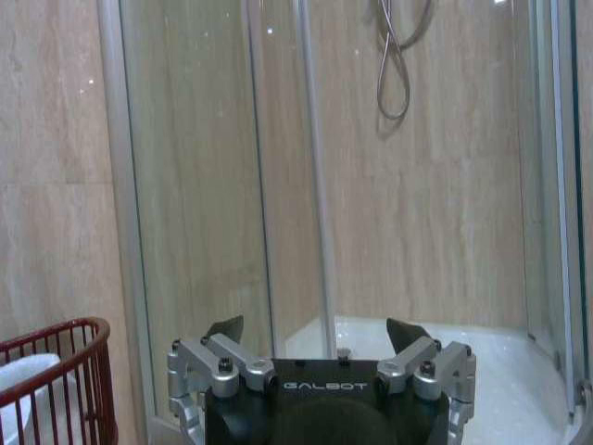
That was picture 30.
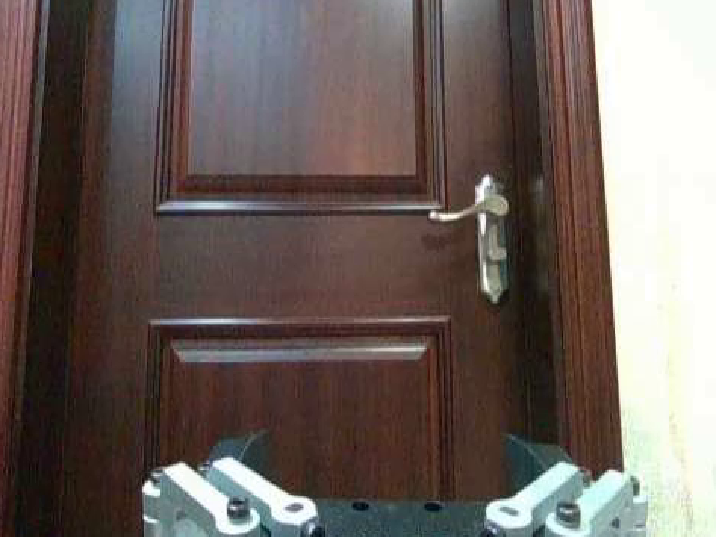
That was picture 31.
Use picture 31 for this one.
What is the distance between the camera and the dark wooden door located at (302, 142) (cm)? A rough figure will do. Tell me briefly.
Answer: Maybe 74 centimeters.
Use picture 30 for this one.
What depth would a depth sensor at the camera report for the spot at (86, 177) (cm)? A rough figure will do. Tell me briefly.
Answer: 57 centimeters or so.
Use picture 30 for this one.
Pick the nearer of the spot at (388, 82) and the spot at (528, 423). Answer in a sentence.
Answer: It's the spot at (528, 423).
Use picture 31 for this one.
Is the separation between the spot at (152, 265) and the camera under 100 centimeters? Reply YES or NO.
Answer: YES.
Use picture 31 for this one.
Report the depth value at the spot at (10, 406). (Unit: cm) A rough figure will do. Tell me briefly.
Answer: Close to 57 centimeters.
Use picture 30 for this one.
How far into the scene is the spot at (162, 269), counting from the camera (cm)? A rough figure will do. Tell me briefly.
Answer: Close to 64 centimeters.
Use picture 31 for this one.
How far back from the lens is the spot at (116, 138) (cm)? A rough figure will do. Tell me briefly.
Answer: 73 centimeters or so.
